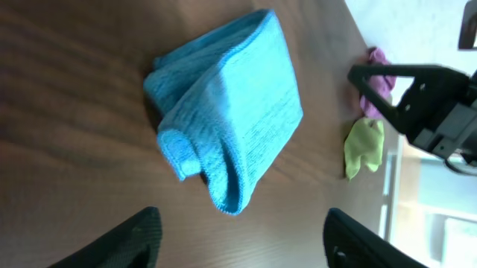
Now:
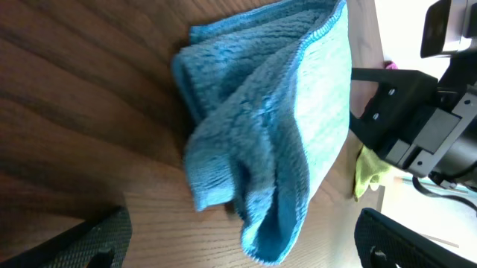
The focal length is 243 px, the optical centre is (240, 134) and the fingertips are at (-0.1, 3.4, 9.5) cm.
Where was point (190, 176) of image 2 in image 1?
[165, 153]
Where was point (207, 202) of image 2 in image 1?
[184, 172]
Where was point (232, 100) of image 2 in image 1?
[181, 103]
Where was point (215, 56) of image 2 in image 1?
[169, 77]
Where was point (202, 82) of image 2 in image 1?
[162, 94]
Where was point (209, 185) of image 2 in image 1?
[181, 159]
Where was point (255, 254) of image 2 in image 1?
[225, 209]
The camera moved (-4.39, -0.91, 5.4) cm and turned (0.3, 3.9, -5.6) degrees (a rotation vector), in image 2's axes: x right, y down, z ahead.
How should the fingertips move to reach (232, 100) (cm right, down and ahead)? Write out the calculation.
In image 1: (181, 103)
Lens distortion: small
Corrected for the turn = (181, 103) rotated by (-0.3, -3.9, 5.6) degrees = (167, 97)
Parallax in x = 167 - 232 = -65 px
Pixels from centre = 167 - 240 = -73 px
Depth = (focal length · move right - pixels from centre · move ahead) / parallax = (243 · (-4.39) - (-73) · 5.4) / (-65) = (-1066.77 - (-394.2)) / (-65) = -672.57 / (-65) = 10.3 cm
Right of the camera = (x - centre x) · depth / focal length = (232 - 240) · 10.3 / 243 = -0.3 cm
Down from the camera = (y - centre y) · depth / focal length = (100 - 134) · 10.3 / 243 = -1.4 cm
From the fingertips = (right, down, depth) - fingertips = (-0.3, -1.4, 10.3) - (-0.1, 3.4, 9.5) = (-0.2, -4.8, 0.8) cm
Between the fingers? no
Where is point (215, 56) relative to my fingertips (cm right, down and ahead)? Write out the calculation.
In image 1: (169, 77)
Lens distortion: small
Corrected for the turn = (169, 77) rotated by (-0.3, -3.9, 5.6) degrees = (157, 70)
Parallax in x = 157 - 215 = -58 px
Pixels from centre = 157 - 240 = -83 px
Depth = (focal length · move right - pixels from centre · move ahead) / parallax = (243 · (-4.39) - (-83) · 5.4) / (-58) = (-1066.77 - (-448.2)) / (-58) = -618.57 / (-58) = 10.7 cm
Right of the camera = (x - centre x) · depth / focal length = (215 - 240) · 10.7 / 243 = -1.1 cm
Down from the camera = (y - centre y) · depth / focal length = (56 - 134) · 10.7 / 243 = -3.4 cm
From the fingertips = (right, down, depth) - fingertips = (-1.1, -3.4, 10.7) - (-0.1, 3.4, 9.5) = (-1.0, -6.8, 1.2) cm
Between the fingers? no
